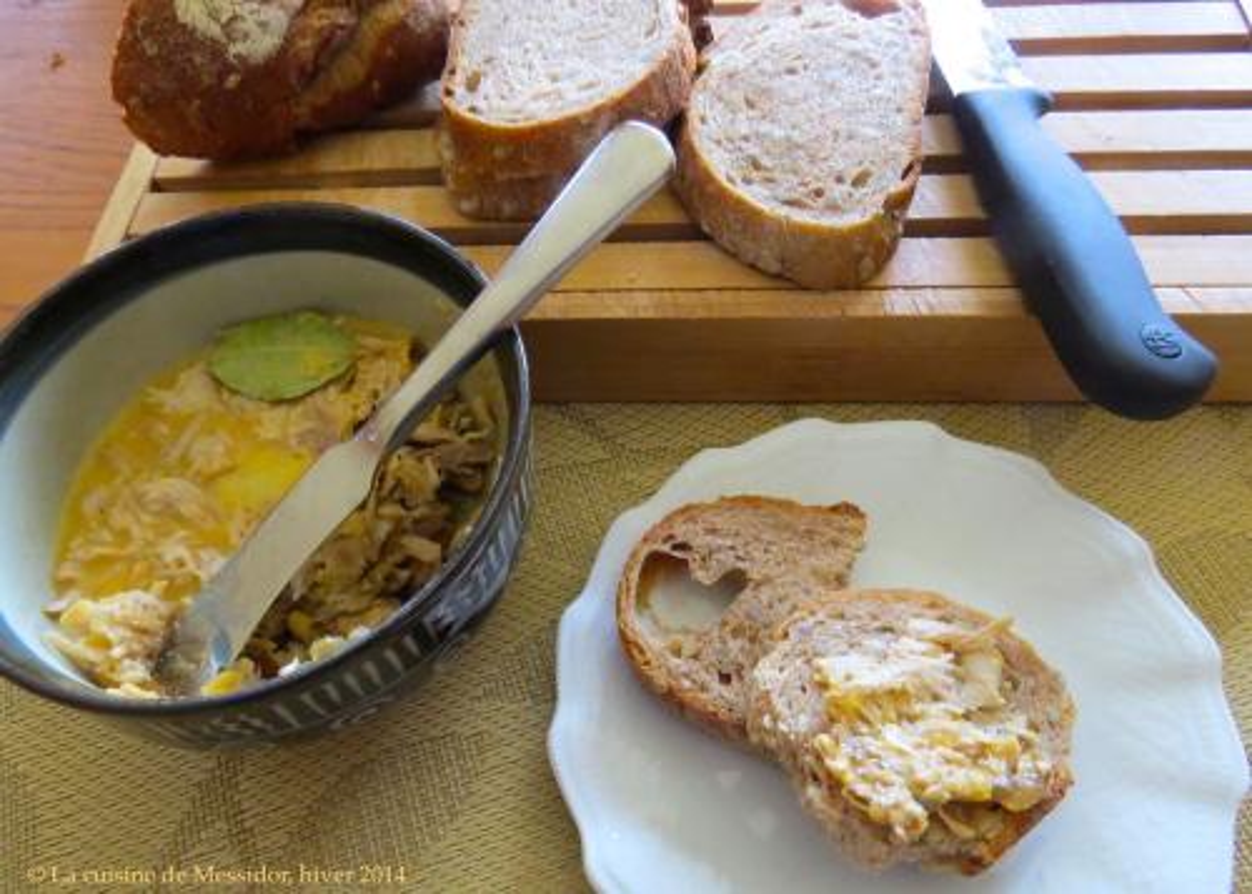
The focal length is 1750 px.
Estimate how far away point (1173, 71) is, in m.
0.619
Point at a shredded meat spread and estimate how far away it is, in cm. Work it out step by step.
Pixel: (219, 502)
Opposite edges: (48, 607), (494, 431)
Apparent span = sqrt((494 - 48)**2 + (607 - 431)**2) = 479 px
Real span ~ 13.5 cm
Distance from the camera = focal length * real span / apparent span = 1750 * 13.5 / 479 = 49.3 cm
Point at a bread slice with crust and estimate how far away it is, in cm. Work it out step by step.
Pixel: (940, 694)
Opposite edges: (764, 657), (1060, 800)
Apparent span = sqrt((1060 - 764)**2 + (800 - 657)**2) = 329 px
Real span ~ 8.5 cm
Distance from the camera = focal length * real span / apparent span = 1750 * 8.5 / 329 = 45.2 cm
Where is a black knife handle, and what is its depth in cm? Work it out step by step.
Pixel: (1077, 261)
Opposite edges: (975, 91), (1170, 414)
Apparent span = sqrt((1170 - 975)**2 + (414 - 91)**2) = 377 px
Real span ~ 11.2 cm
Distance from the camera = focal length * real span / apparent span = 1750 * 11.2 / 377 = 52.0 cm
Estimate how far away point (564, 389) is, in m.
0.571
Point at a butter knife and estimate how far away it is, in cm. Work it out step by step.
Pixel: (404, 409)
Opposite edges: (164, 689), (654, 128)
Apparent span = sqrt((654 - 164)**2 + (689 - 128)**2) = 745 px
Real span ~ 20.0 cm
Distance from the camera = focal length * real span / apparent span = 1750 * 20.0 / 745 = 47.0 cm
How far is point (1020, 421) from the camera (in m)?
0.565
